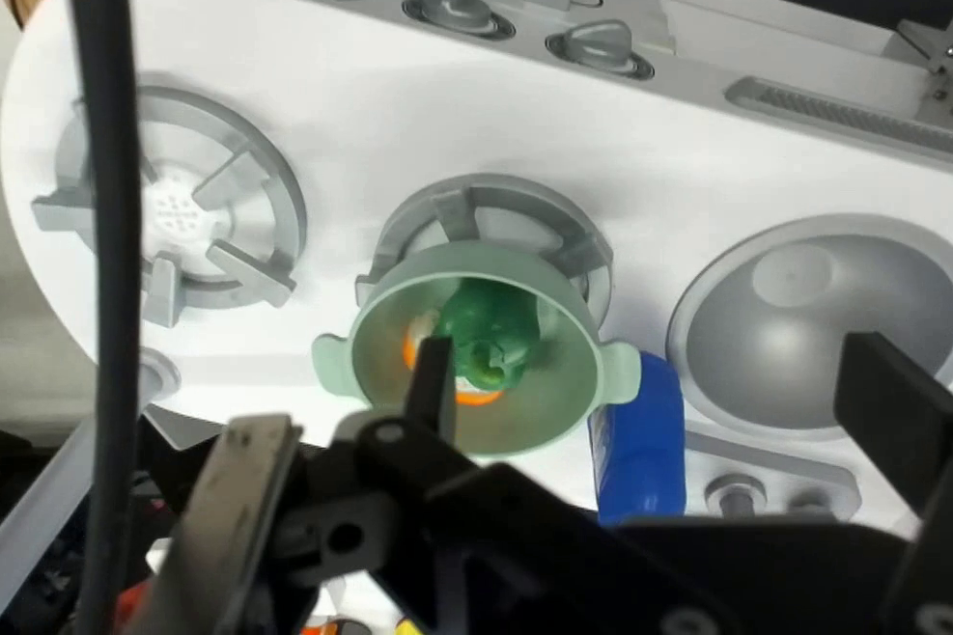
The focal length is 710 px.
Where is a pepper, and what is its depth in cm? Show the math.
Position in the image: (493, 325)
Edge pixels: (439, 315), (534, 353)
Size in pixels = √((534 − 439)² + (353 − 315)²) = 102 px
Actual size ≈ 4.4 cm
Distance from the camera = focal length × actual size ÷ size in pixels = 710 × 4.4 ÷ 102 = 30.6 cm
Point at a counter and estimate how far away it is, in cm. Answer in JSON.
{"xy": [321, 56], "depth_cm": 32.9}
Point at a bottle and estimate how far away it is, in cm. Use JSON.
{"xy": [638, 453], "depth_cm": 36.5}
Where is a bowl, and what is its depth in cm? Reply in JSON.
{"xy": [568, 373], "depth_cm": 36.2}
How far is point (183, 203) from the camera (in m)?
0.37
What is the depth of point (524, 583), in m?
0.08
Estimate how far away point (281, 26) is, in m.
0.32
